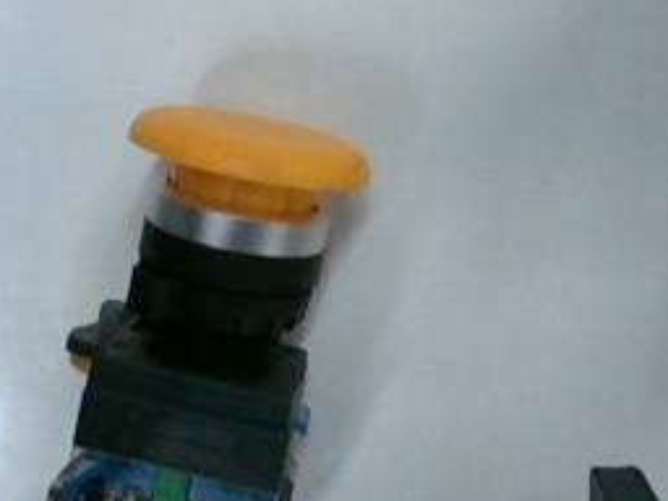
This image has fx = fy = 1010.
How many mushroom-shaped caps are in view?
Just one
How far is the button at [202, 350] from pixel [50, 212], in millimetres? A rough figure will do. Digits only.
46
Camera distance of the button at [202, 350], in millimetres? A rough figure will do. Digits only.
177
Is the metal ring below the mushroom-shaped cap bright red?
No, the metal ring is silver.
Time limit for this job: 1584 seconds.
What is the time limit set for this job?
1584 seconds
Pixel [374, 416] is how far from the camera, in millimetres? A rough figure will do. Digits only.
203
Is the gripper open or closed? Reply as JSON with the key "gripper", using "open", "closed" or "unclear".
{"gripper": "unclear"}
